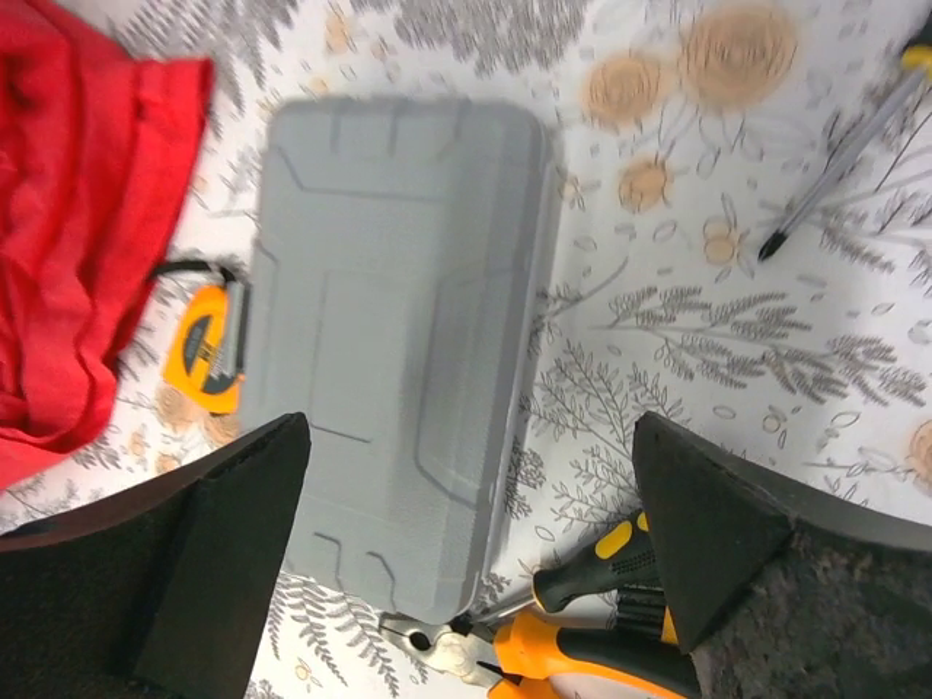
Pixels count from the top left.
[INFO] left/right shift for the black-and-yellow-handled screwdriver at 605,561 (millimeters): right 51
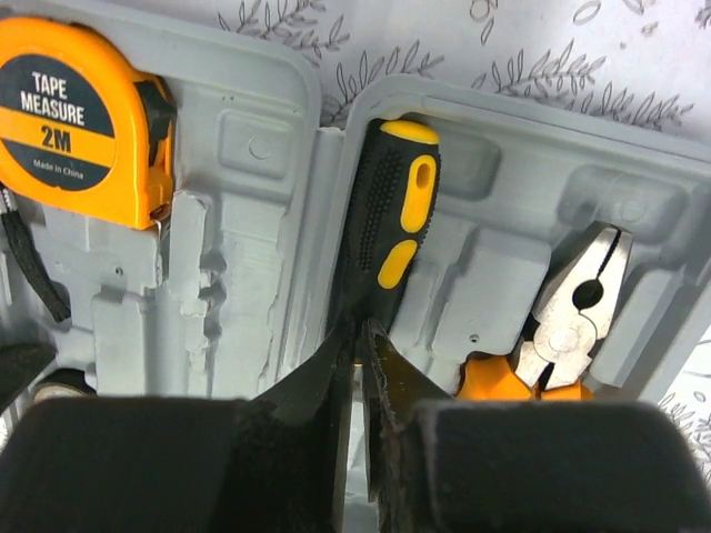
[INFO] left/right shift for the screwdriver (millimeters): right 9
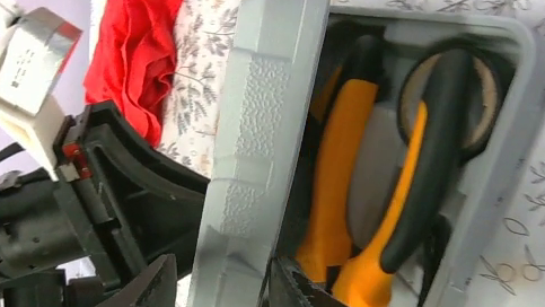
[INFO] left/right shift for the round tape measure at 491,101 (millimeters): right 91
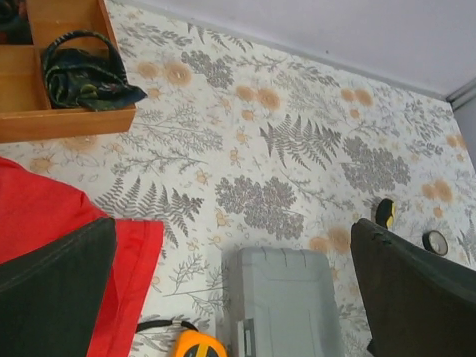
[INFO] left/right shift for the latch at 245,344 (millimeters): right 8
